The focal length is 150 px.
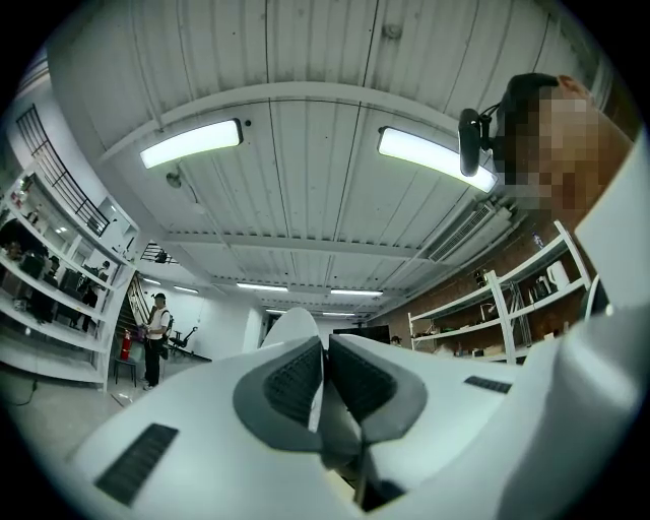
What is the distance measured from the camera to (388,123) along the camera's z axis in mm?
1007

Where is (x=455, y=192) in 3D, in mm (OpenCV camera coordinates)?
(1631, -848, 1496)

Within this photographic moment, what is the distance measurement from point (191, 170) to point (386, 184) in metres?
2.297

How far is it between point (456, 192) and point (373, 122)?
1.366 metres

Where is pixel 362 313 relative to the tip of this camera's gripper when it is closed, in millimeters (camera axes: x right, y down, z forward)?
(1361, 1911, 5328)

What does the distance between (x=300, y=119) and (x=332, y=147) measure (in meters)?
0.387

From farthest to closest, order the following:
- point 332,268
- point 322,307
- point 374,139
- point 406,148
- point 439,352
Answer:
point 322,307 → point 332,268 → point 439,352 → point 374,139 → point 406,148

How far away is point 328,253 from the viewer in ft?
8.013

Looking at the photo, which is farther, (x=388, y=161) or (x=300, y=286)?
(x=300, y=286)

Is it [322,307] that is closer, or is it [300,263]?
[300,263]

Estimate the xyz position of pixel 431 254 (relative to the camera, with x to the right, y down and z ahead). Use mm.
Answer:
(1822, -99, 2345)

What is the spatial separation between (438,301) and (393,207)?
8.785ft

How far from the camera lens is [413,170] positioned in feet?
4.475

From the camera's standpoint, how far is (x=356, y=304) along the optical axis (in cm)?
543.4

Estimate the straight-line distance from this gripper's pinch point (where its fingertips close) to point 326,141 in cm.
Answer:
157.5

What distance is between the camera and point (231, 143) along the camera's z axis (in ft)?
2.852

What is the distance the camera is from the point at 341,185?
1.619m

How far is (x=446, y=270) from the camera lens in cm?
291.2

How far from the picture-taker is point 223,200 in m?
1.789

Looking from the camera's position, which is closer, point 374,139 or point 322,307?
point 374,139

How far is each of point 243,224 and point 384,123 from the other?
7.334ft

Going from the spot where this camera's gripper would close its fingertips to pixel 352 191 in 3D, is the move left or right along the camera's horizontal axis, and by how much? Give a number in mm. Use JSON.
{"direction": "right", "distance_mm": 316}

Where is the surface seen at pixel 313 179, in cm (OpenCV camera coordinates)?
(-12.6, -88.2, 156.4)

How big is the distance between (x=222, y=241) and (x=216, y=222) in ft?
1.038

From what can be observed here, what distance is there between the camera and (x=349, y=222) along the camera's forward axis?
214.0cm

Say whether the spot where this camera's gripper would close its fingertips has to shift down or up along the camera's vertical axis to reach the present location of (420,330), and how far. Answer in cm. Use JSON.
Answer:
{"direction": "down", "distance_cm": 178.2}

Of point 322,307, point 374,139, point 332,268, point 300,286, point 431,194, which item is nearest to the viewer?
point 374,139
